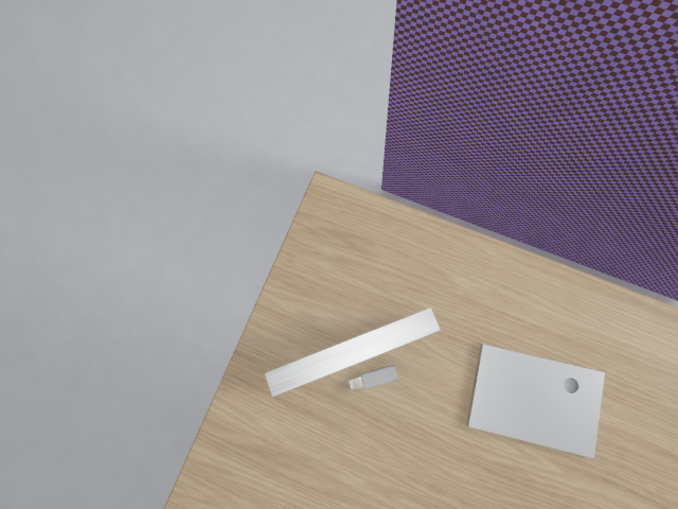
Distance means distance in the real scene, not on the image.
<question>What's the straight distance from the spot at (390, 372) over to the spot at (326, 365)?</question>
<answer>~12.6cm</answer>
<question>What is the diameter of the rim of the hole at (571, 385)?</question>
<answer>~1.6cm</answer>
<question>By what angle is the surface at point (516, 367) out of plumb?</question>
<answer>~90°</answer>
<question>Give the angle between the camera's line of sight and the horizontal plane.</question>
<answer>~78°</answer>
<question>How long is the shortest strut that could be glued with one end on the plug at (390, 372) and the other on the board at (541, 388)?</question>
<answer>~8.1cm</answer>
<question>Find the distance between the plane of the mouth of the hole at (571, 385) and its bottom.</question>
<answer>~0.8cm</answer>
